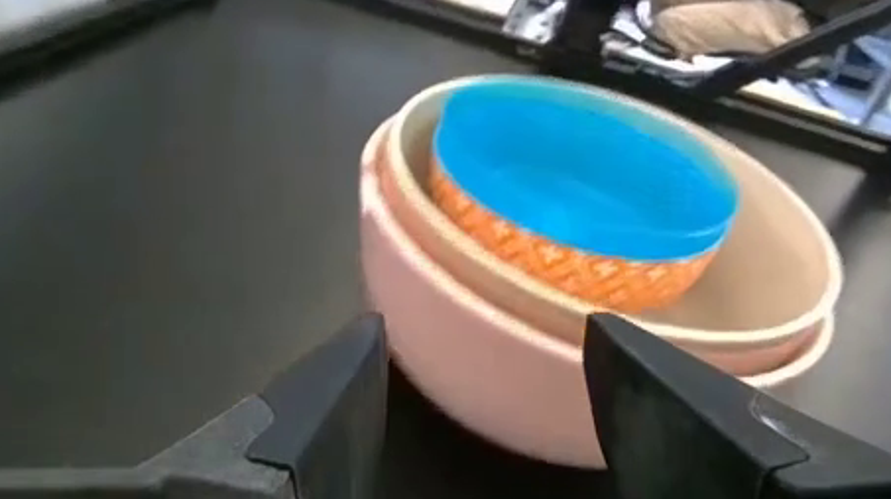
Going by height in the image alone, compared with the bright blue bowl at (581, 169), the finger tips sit lower.
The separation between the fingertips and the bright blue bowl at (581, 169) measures 20.2 cm.
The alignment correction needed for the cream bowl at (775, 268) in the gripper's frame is 12.4 cm right and 4.0 cm down.
